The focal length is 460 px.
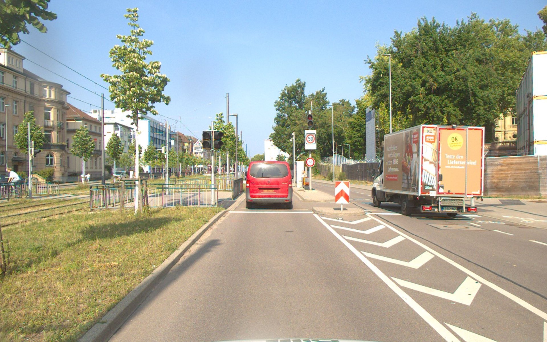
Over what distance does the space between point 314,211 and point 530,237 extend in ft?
24.9

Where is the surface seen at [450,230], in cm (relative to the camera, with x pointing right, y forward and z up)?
(467, 1245, -160)

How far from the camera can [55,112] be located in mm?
79219

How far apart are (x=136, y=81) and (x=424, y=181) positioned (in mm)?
9578

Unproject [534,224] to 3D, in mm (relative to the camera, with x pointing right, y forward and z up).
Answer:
(7893, 14150, -1648)

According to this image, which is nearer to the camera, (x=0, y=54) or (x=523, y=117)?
(x=0, y=54)

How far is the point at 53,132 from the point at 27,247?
77.8 m

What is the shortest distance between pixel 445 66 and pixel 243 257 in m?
43.1

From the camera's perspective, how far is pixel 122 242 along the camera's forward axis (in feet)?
29.5

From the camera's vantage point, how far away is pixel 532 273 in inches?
277

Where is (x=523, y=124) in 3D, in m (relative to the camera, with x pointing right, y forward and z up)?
(20.87, 39.14, 3.53)

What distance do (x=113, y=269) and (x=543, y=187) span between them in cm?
2364

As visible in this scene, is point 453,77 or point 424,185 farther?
point 453,77

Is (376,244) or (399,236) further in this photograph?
(399,236)

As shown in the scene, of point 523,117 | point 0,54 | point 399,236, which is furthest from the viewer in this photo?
point 523,117

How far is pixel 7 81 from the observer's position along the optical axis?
222ft

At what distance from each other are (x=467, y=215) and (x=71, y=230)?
13319 millimetres

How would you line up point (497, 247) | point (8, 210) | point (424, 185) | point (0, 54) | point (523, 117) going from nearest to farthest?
1. point (0, 54)
2. point (497, 247)
3. point (424, 185)
4. point (8, 210)
5. point (523, 117)

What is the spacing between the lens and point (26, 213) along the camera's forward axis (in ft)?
61.2

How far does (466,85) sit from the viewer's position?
4209 centimetres

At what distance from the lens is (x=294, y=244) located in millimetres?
9516

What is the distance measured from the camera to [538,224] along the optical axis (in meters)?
14.1

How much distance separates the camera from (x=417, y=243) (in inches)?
386
